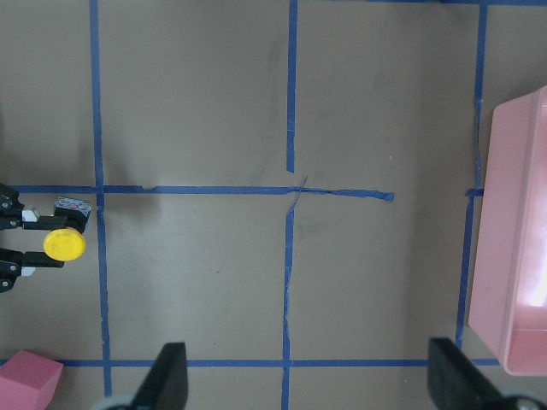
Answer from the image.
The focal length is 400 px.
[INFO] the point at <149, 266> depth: 20.5 inches
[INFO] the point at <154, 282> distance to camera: 20.6 inches
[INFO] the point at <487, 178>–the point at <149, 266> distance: 17.9 inches
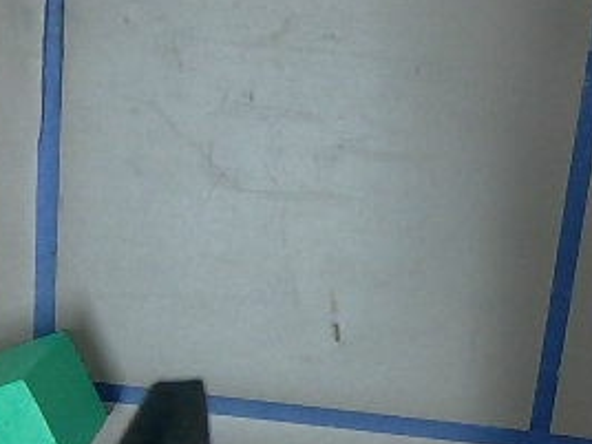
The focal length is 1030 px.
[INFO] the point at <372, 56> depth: 17.7 inches
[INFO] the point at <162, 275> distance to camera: 19.6 inches
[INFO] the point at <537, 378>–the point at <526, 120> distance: 4.9 inches
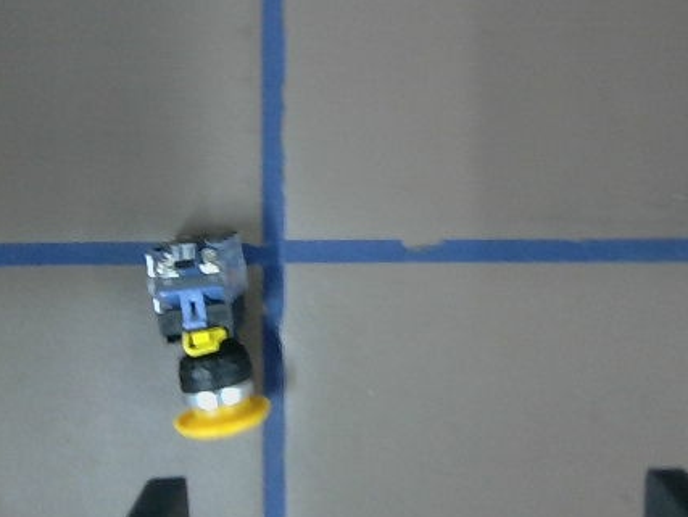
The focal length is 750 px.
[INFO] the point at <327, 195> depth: 12.3 inches
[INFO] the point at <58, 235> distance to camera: 12.6 inches
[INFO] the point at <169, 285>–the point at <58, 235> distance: 2.8 inches
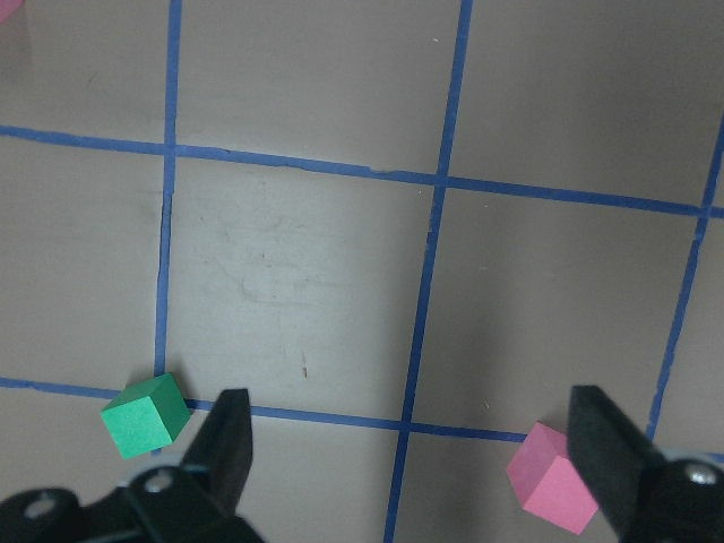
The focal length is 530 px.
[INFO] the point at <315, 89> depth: 17.8 inches
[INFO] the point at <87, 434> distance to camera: 20.2 inches
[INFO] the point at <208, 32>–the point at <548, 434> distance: 18.3 inches
